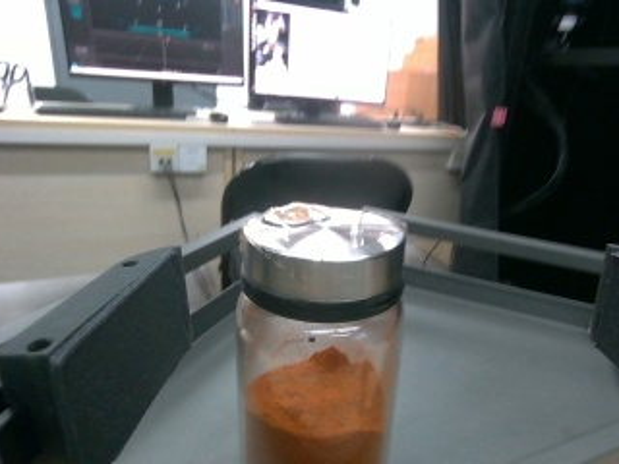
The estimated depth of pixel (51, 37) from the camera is 1.51 meters.
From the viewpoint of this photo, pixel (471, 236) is 0.31 meters away.
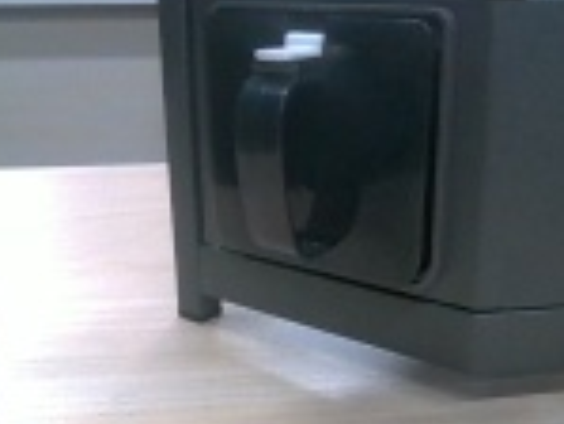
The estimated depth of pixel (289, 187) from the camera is 0.21 meters.
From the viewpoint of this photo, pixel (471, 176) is 0.21 meters away.
